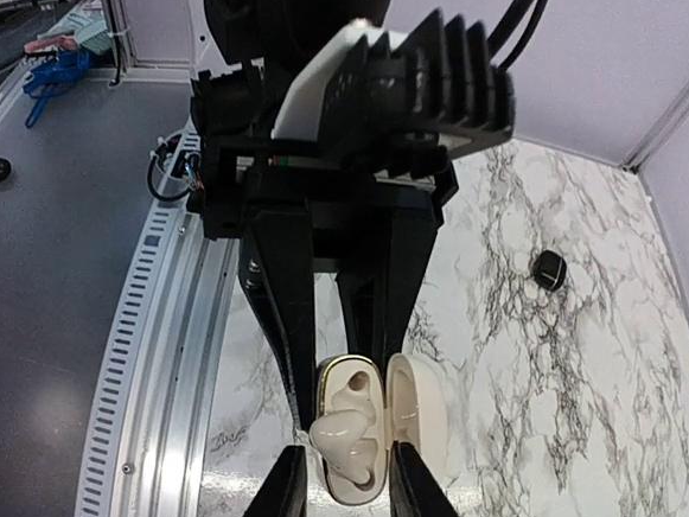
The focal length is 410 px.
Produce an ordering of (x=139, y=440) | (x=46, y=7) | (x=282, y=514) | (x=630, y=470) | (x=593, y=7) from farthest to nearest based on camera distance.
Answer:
(x=46, y=7), (x=593, y=7), (x=630, y=470), (x=139, y=440), (x=282, y=514)

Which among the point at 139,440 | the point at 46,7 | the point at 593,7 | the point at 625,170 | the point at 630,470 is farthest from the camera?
the point at 46,7

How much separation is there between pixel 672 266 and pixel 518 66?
445 mm

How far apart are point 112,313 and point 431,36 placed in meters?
0.439

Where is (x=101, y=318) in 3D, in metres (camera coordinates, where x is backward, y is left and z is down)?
(-0.393, 0.268, 0.066)

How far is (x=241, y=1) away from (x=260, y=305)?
0.170 meters

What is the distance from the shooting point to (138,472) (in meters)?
0.323

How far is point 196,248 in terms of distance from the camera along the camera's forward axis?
452 mm

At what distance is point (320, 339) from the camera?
16.56 inches

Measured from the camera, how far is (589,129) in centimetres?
68.1

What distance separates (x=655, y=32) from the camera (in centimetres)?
47.0

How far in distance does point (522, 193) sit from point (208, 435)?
20.88 inches

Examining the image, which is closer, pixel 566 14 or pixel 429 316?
pixel 429 316

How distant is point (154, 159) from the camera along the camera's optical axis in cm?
50.0

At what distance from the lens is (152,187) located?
476mm

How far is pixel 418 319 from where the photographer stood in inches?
17.67

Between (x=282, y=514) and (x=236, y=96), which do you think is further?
(x=236, y=96)

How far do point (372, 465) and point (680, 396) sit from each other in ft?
1.966

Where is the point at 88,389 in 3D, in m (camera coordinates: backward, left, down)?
(-0.353, 0.266, 0.136)

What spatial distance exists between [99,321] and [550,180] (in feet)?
2.204

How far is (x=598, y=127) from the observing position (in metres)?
0.671

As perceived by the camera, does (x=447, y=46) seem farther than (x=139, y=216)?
No

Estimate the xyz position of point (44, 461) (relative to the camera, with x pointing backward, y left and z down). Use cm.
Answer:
(-30.5, 30.8, 20.9)
